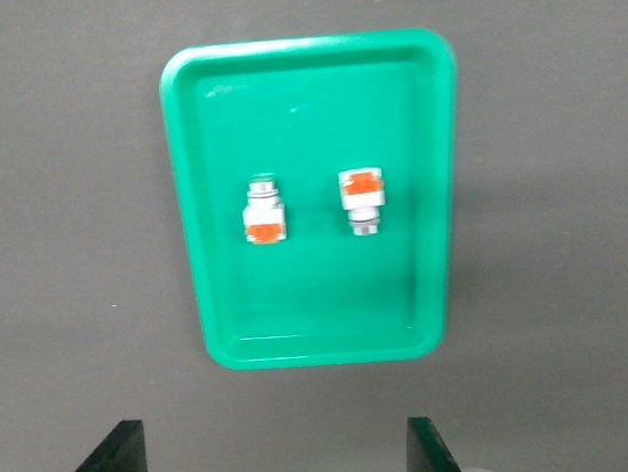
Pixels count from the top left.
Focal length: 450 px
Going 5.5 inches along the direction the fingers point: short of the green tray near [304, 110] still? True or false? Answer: True
